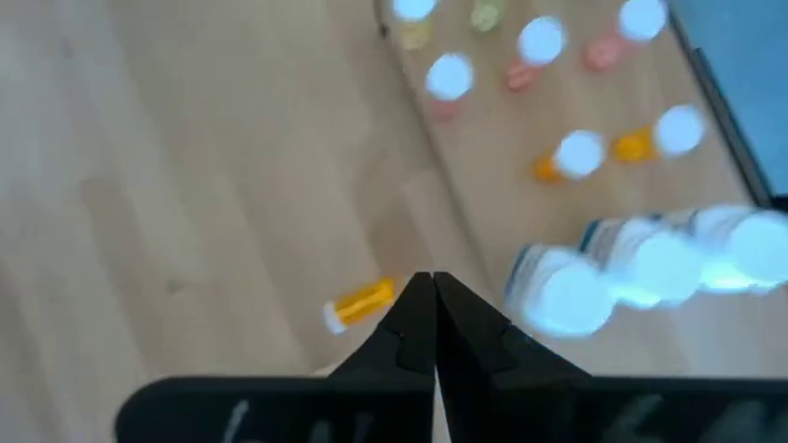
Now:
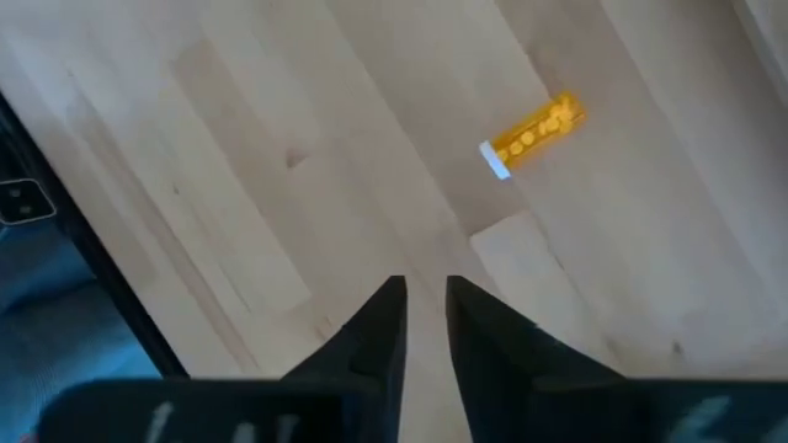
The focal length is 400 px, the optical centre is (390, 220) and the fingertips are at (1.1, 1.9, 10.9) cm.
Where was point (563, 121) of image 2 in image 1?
[383, 298]
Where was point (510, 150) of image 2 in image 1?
[346, 311]
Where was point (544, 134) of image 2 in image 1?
[370, 305]
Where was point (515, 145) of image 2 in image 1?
[349, 308]
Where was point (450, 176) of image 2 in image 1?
[299, 324]
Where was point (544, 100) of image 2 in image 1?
[375, 278]
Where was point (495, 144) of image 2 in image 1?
[337, 305]
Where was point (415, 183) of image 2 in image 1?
[269, 326]
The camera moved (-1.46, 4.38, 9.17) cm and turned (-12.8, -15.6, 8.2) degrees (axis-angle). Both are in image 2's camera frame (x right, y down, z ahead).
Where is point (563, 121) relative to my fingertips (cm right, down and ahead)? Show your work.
Match in image 1: (383, 298)
Lens distortion: small
Without the rotation = (383, 298) rotated by (12.8, 15.6, -8.2) degrees = (498, 201)
Disparity in y = 201 - 121 = 80 px
Pixels from centre = 201 - 220 = -19 px
Depth = (focal length * move down - pixels from centre * move ahead) / disparity = (400 * 4.38 - (-19) * 9.17) / 80 = (1752 - (-174.23)) / 80 = 1926.23 / 80 = 24.1 cm
Right of the camera = (x - centre x) * depth / focal length = (563 - 390) * 24.1 / 400 = 10.4 cm
Down from the camera = (y - centre y) * depth / focal length = (121 - 220) * 24.1 / 400 = -6.0 cm
From the fingertips = (right, down, depth) - fingertips = (10.4, -6.0, 24.1) - (1.1, 1.9, 10.9) = (9.3, -7.9, 13.2) cm
Between the fingers? no
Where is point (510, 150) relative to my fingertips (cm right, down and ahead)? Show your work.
Match in image 1: (346, 311)
Lens distortion: small
Without the rotation = (346, 311) rotated by (12.8, 15.6, -8.2) degrees = (462, 218)
Disparity in y = 218 - 150 = 68 px
Pixels from centre = 218 - 220 = -2 px
Depth = (focal length * move down - pixels from centre * move ahead) / disparity = (400 * 4.38 - (-2) * 9.17) / 68 = (1752 - (-18.34)) / 68 = 1770.34 / 68 = 26.0 cm
Right of the camera = (x - centre x) * depth / focal length = (510 - 390) * 26.0 / 400 = 7.8 cm
Down from the camera = (y - centre y) * depth / focal length = (150 - 220) * 26.0 / 400 = -4.5 cm
From the fingertips = (right, down, depth) - fingertips = (7.8, -4.5, 26.0) - (1.1, 1.9, 10.9) = (6.7, -6.4, 15.1) cm
Between the fingers? no
